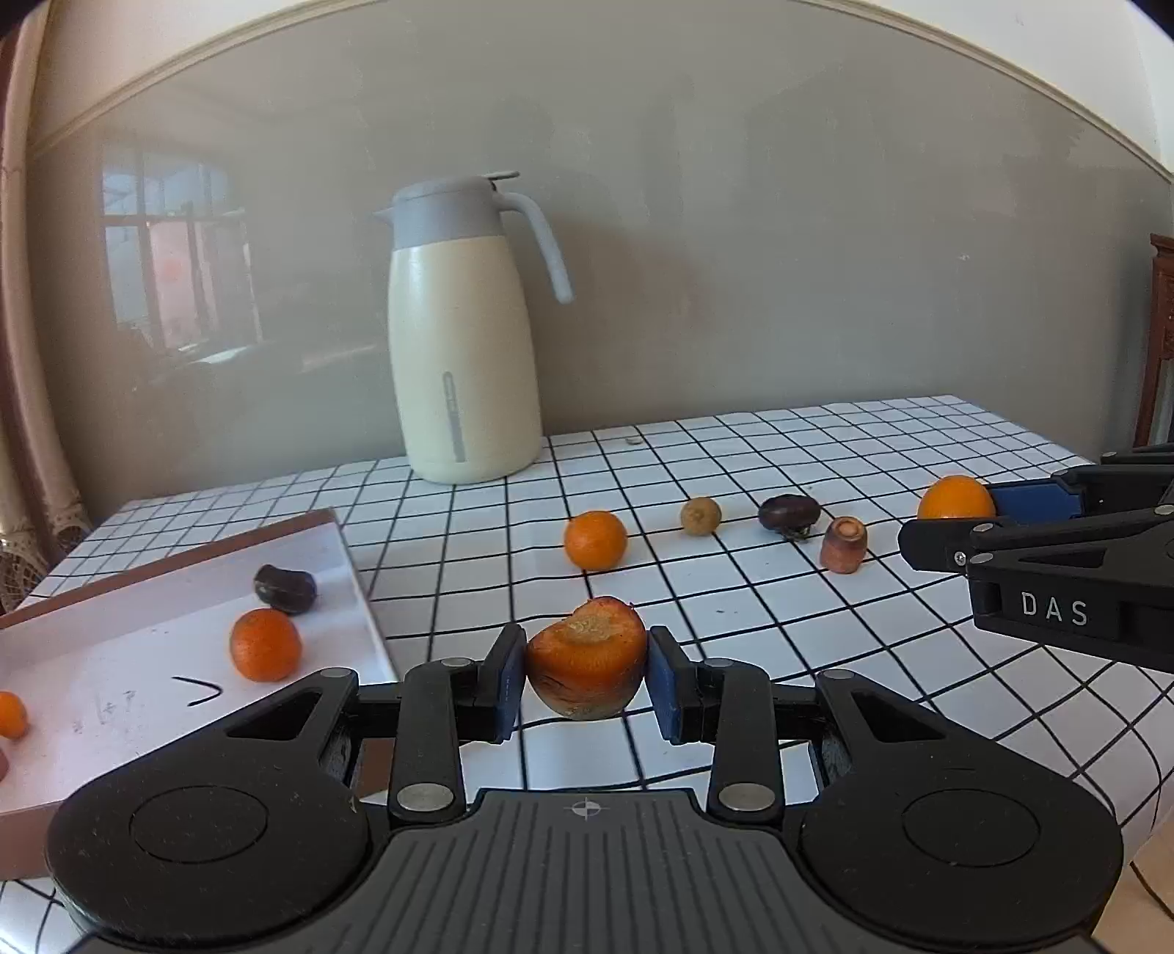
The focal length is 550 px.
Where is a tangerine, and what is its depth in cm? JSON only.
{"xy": [595, 539], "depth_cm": 34.1}
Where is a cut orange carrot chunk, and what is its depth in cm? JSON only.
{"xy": [585, 656], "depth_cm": 13.7}
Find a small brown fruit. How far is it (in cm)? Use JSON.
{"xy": [700, 514], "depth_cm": 37.1}
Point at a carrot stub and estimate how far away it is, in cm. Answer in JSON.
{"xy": [844, 544], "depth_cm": 31.3}
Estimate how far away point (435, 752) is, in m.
0.071
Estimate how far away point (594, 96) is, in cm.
47.7
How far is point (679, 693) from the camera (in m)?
0.104
